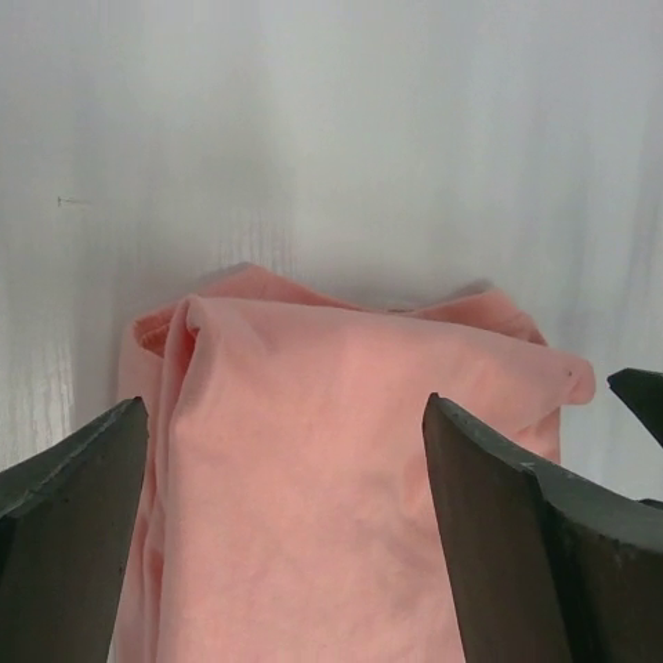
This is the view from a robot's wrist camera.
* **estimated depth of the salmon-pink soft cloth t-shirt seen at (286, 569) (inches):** 8.6
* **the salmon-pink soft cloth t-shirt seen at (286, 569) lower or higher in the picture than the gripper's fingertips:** lower
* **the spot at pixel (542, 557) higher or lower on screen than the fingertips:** lower
